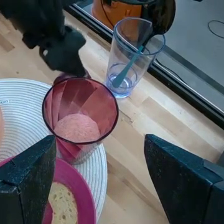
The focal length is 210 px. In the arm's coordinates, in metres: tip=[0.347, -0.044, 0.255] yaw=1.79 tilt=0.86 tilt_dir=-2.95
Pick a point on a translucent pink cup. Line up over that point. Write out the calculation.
Translucent pink cup: at (79, 118)
Where the gripper would land: (85, 198)
Error right in the image ≈ -0.011 m
Error up in the image ≈ 0.113 m
Image right, in the arm's axes = (cos(yaw), sin(yaw)) = (cos(1.79), sin(1.79)) = (-0.217, 0.976)
Image up, in the arm's axes = (-sin(yaw), cos(yaw)) = (-0.976, -0.217)
Move = error right * image right + error up * image up = -0.011 * (-0.217, 0.976) + 0.113 * (-0.976, -0.217) = (-0.108, -0.035) m
New position = tip + move = (0.347, -0.044) + (-0.108, -0.035) = (0.239, -0.079) m
Distance to move = sqrt((-0.108)^2 + (-0.035)^2) = 0.114 m
Lined up to begin with (within 0.02 m)? 0.114 >= 0.02, so no
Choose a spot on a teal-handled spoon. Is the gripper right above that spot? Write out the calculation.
Teal-handled spoon: at (129, 64)
Where the gripper would land: (85, 198)
Error right in the image ≈ 0.069 m
Error up in the image ≈ 0.198 m
Image right, in the arm's axes = (cos(yaw), sin(yaw)) = (cos(1.79), sin(1.79)) = (-0.217, 0.976)
Image up, in the arm's axes = (-sin(yaw), cos(yaw)) = (-0.976, -0.217)
Move = error right * image right + error up * image up = 0.069 * (-0.217, 0.976) + 0.198 * (-0.976, -0.217) = (-0.208, 0.024) m
New position = tip + move = (0.347, -0.044) + (-0.208, 0.024) = (0.139, -0.020) m
Distance to move = sqrt((-0.208)^2 + 0.024^2) = 0.209 m
Lined up (within 0.02 m)? 0.209 >= 0.02, so no
